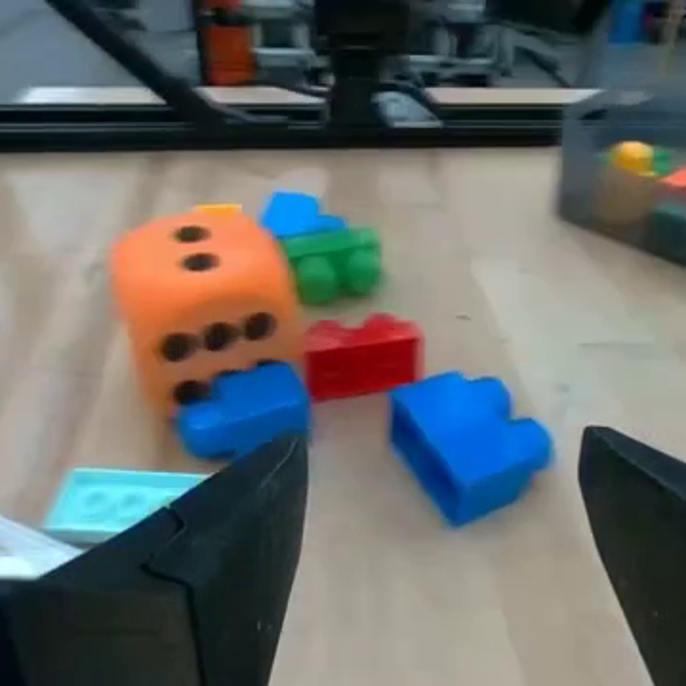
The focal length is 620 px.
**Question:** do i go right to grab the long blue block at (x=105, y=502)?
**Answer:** no

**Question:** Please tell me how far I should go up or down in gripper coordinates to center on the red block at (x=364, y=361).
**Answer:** The TCP, moving up or down in the gripper's frame to center on the red block at (x=364, y=361), needs to go 6.8 centimetres down.

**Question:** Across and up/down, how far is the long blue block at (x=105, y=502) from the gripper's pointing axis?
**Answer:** Move the gripper 13.1 centimetres to the left and 10.1 centimetres down.

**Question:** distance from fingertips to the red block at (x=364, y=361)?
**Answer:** Approximately 22.1 centimetres.

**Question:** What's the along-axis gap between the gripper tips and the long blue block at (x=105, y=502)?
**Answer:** I'd say 12.9 centimetres.

